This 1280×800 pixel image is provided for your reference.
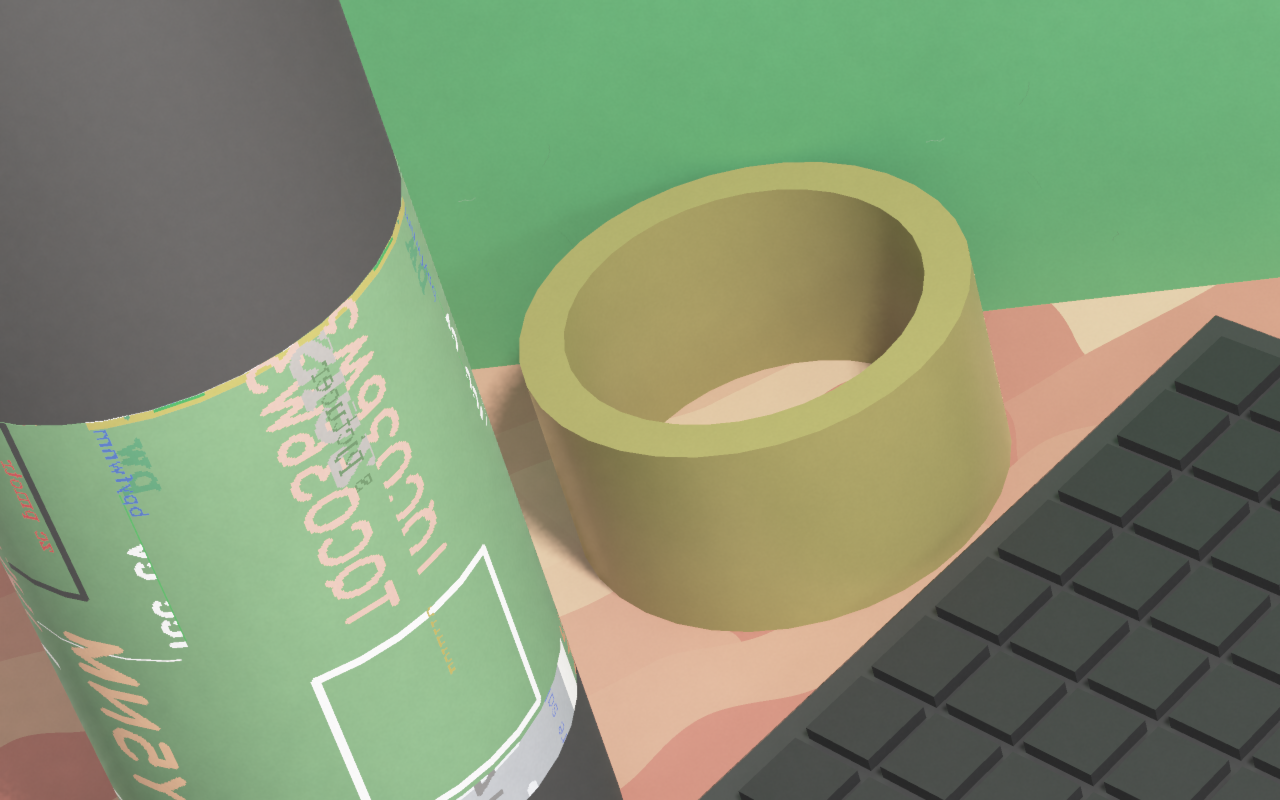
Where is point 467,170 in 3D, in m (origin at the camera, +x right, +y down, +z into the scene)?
(-0.038, -0.051, 0.723)

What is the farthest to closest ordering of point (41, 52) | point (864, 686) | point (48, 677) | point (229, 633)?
point (48, 677), point (864, 686), point (229, 633), point (41, 52)

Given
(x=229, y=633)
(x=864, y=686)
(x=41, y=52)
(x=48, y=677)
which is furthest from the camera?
(x=48, y=677)

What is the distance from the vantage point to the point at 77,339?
1.649 feet

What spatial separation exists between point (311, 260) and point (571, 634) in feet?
0.614

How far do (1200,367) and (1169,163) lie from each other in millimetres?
51

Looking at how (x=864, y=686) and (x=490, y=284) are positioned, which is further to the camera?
(x=490, y=284)

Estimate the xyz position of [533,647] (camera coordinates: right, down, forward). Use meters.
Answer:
(-0.019, 0.044, 0.587)

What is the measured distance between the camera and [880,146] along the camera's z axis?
0.705 m

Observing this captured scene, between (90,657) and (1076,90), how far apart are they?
0.253 metres

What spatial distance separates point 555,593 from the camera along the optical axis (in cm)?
69.4

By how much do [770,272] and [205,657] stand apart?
8.35 inches

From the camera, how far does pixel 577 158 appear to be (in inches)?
28.24

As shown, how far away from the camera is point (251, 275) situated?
50.6 centimetres

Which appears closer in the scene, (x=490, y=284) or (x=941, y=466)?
(x=941, y=466)

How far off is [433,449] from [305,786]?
0.212 ft

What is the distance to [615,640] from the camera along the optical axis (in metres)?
0.678

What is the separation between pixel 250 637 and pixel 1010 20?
0.230 meters

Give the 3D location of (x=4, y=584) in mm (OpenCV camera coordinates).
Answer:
(-144, 42, 742)

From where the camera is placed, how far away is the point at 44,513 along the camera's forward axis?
0.531 meters

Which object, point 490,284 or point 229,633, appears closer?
point 229,633

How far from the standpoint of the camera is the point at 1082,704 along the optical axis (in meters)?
0.608

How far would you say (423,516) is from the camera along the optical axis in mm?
550
